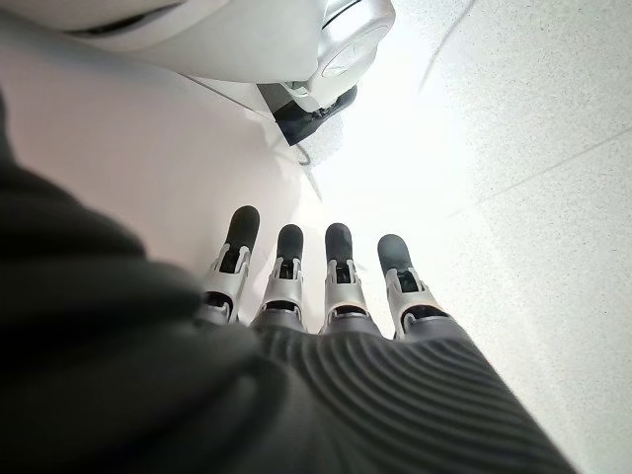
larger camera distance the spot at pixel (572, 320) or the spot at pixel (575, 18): The spot at pixel (572, 320).
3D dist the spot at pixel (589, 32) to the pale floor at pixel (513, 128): 16.4 centimeters.
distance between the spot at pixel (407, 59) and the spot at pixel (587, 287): 50.1 centimeters.
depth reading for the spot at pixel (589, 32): 47.7 centimeters.
